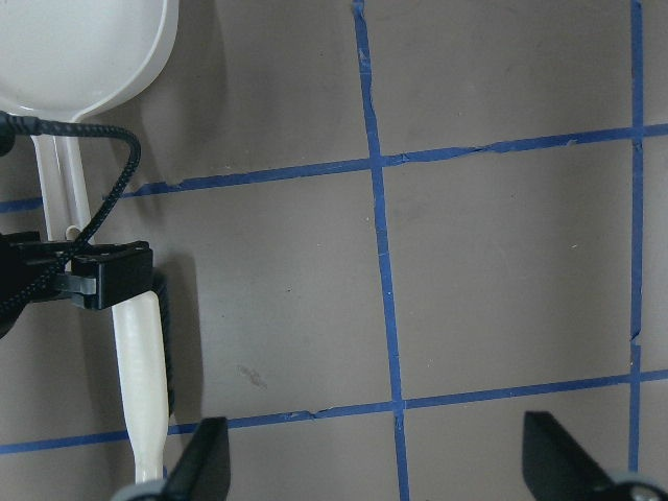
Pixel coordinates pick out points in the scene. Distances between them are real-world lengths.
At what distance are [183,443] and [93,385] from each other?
105mm

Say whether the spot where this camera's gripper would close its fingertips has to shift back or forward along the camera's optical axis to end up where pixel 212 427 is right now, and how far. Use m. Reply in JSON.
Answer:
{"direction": "back", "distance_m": 0.022}

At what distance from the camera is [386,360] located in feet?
1.56

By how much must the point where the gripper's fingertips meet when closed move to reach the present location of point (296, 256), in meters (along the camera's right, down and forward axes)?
(-0.048, -0.052, 0.293)

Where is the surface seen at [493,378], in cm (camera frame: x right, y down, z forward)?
(15.5, 12.6, 48.0)

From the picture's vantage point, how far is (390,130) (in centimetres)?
43.2

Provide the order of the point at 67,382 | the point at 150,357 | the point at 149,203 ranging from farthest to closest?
the point at 67,382 > the point at 149,203 > the point at 150,357

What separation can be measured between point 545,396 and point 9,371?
20.80 inches

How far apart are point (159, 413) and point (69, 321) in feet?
0.44

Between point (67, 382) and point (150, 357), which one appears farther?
point (67, 382)

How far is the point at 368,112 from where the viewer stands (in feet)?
1.41

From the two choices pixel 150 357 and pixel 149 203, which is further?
pixel 149 203

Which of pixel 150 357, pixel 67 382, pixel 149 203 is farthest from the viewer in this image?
pixel 67 382

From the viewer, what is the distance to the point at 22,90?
42.1 cm

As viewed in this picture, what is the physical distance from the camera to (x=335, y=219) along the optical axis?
17.61 inches

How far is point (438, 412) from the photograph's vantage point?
1.595 ft

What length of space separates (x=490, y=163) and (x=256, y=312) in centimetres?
25.7

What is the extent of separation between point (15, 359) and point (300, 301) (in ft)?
0.93

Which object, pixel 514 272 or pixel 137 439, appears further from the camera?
pixel 514 272

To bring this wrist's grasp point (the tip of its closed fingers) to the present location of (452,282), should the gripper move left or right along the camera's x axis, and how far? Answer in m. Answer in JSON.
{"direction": "right", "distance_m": 0.098}

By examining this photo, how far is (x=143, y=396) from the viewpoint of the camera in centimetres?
41.3

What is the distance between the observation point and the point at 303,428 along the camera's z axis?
19.20 inches

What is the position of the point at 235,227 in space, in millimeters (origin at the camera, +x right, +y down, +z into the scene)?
(-93, -22, 447)

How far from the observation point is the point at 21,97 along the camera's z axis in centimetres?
42.2

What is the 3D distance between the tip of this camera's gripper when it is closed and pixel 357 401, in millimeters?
336

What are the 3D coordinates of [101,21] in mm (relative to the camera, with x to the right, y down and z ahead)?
(-200, -195, 412)

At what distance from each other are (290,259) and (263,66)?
0.566 ft
